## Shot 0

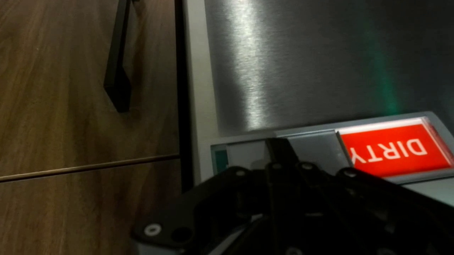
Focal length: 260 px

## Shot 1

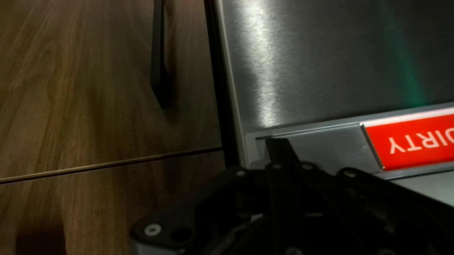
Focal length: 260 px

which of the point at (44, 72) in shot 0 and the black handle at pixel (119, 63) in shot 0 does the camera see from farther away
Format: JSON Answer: {"answer": "point at (44, 72) in shot 0"}
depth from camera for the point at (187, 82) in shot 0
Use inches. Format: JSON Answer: {"answer_in": 9}
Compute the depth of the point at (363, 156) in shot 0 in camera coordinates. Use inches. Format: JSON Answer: {"answer_in": 7}
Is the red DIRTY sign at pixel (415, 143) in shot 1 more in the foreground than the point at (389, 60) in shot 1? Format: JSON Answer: {"answer": true}
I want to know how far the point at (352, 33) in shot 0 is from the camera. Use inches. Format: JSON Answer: {"answer_in": 10}
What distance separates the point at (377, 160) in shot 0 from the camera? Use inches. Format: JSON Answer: {"answer_in": 7}
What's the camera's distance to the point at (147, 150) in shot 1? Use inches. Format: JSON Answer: {"answer_in": 9}
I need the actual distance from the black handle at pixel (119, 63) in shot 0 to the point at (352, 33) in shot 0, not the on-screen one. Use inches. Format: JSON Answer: {"answer_in": 9}
